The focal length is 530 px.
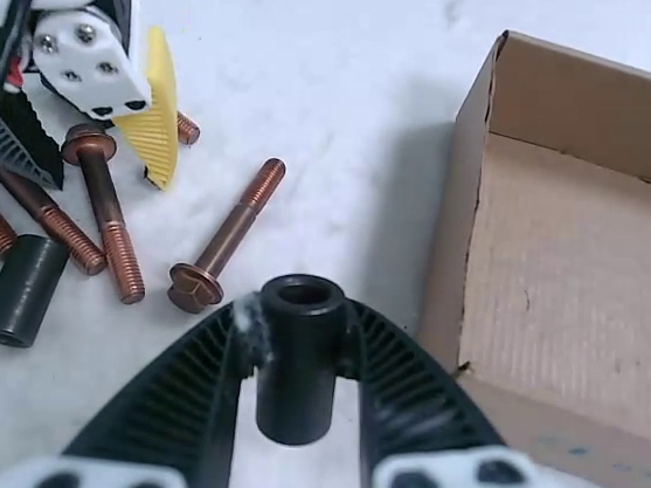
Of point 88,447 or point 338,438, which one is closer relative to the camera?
point 88,447

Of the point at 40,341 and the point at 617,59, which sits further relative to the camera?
the point at 617,59

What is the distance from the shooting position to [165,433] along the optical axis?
0.088m

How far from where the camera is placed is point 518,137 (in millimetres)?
245

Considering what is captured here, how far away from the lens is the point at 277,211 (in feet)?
0.732

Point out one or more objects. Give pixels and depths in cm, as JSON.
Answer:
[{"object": "cardboard box", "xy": [570, 239], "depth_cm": 23.5}]

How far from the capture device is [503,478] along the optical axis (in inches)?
3.01

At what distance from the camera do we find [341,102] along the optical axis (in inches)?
10.44

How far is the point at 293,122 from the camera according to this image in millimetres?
253

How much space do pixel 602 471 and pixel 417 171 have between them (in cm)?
13.9

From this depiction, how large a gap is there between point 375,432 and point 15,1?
4.99 inches

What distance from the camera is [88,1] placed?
0.136 m

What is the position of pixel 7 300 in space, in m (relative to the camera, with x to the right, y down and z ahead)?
(-0.102, 0.018, 0.170)

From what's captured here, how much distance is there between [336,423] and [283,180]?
0.106 metres

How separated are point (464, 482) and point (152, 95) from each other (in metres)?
0.150

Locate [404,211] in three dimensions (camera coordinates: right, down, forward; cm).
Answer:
(3.5, -1.5, 23.3)

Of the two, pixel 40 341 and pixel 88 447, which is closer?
pixel 88 447

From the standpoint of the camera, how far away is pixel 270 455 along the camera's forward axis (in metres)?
0.170
